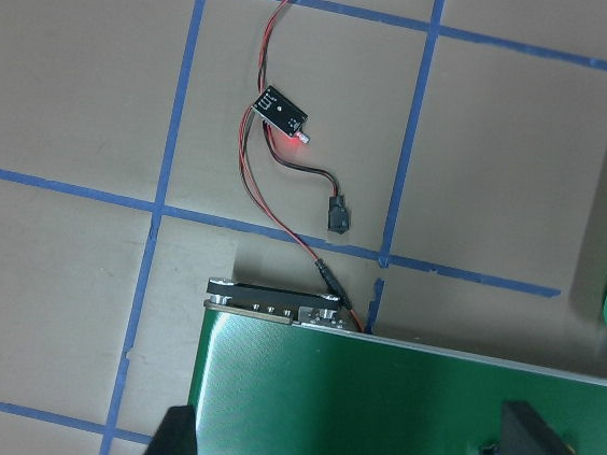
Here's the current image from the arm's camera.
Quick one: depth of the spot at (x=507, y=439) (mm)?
139 millimeters
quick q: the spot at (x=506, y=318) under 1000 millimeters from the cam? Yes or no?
Yes
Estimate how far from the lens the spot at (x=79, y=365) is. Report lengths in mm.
522 millimeters
